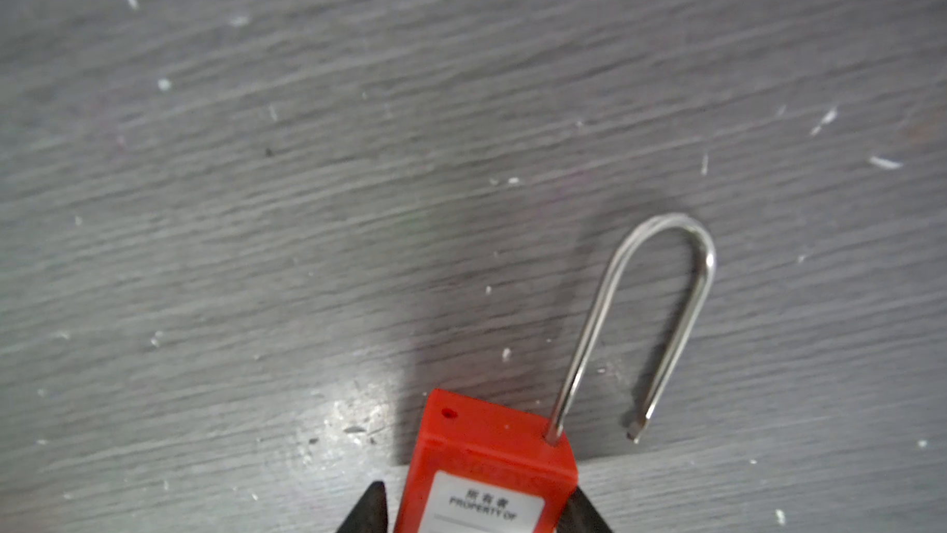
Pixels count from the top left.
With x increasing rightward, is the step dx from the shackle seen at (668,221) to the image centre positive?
no

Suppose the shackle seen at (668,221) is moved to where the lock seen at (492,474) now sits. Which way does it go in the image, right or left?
left

